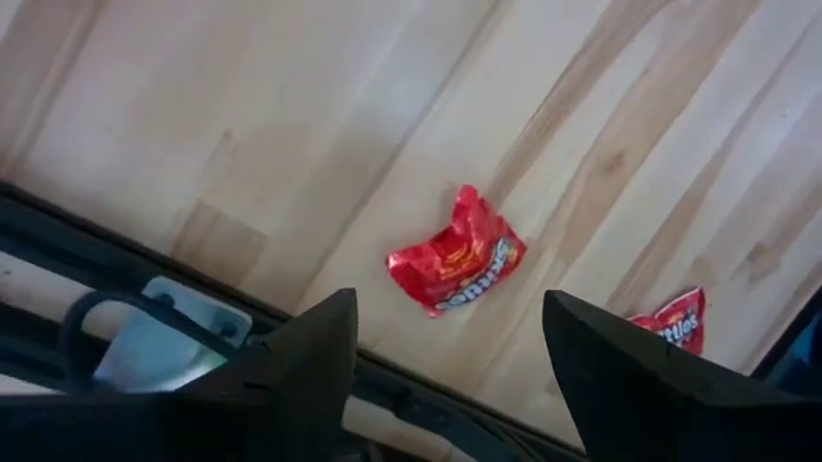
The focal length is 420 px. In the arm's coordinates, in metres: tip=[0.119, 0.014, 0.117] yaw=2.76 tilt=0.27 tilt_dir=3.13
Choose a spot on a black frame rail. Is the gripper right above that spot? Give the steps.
Black frame rail: at (49, 238)
Spot straight below the gripper: (374, 213)
Error right in the image ≈ -0.146 m
Error up in the image ≈ 0.002 m
Image right, in the arm's axes = (cos(yaw), sin(yaw)) = (cos(2.76), sin(2.76)) = (-0.928, 0.372)
Image up, in the arm's axes = (-sin(yaw), cos(yaw)) = (-0.372, -0.928)
Move = error right * image right + error up * image up = -0.146 * (-0.928, 0.372) + 0.002 * (-0.372, -0.928) = (0.135, -0.056) m
Goal = tip + move = (0.119, 0.014) + (0.135, -0.056) = (0.254, -0.042) m
Length of the move = sqrt(0.135^2 + (-0.056)^2) = 0.146 m
Lined up (within 0.02 m)? 0.146 >= 0.02, so no
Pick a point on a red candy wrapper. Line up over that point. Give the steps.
Red candy wrapper: at (446, 270)
Spot straight below the gripper: (374, 213)
Error right in the image ≈ 0.034 m
Error up in the image ≈ -0.028 m
Image right, in the arm's axes = (cos(yaw), sin(yaw)) = (cos(2.76), sin(2.76)) = (-0.928, 0.372)
Image up, in the arm's axes = (-sin(yaw), cos(yaw)) = (-0.372, -0.928)
Move = error right * image right + error up * image up = 0.034 * (-0.928, 0.372) + (-0.028) * (-0.372, -0.928) = (-0.021, 0.039) m
Goal = tip + move = (0.119, 0.014) + (-0.021, 0.039) = (0.098, 0.053) m
Length of the move = sqrt((-0.021)^2 + 0.039^2) = 0.044 m
Lined up already (within 0.02 m)? 0.044 >= 0.02, so no
